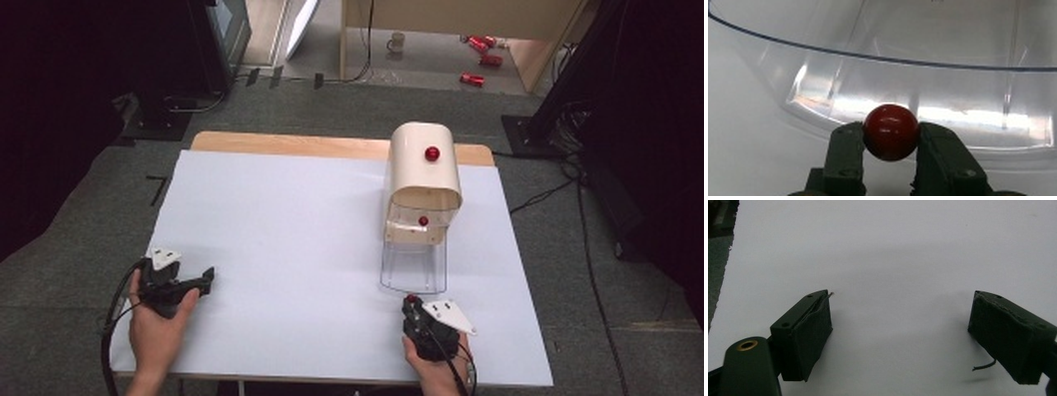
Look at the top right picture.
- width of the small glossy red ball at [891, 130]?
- 1.6 centimeters
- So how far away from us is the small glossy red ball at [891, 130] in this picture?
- 9.4 centimeters
